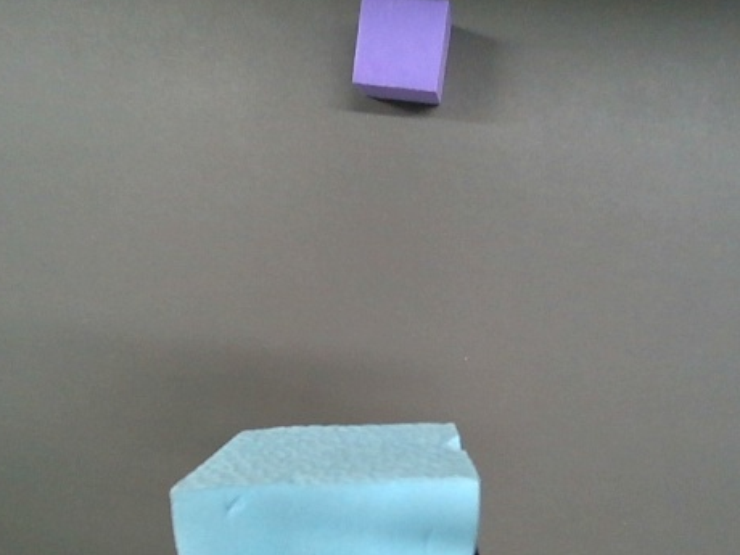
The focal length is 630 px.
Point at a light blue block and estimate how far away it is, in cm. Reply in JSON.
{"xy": [325, 538], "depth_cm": 13.1}
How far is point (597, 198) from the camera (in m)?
0.49
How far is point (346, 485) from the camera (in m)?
0.13
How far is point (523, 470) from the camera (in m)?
0.55
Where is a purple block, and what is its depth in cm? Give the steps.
Pixel: (404, 28)
Edge pixels: (358, 42), (446, 52)
Size in the image = √((446 − 358)² + (52 − 42)²) = 89 px
Physical size ≈ 6.2 cm
Depth = focal length × physical size / size in the image = 630 × 6.2 / 89 = 43.9 cm
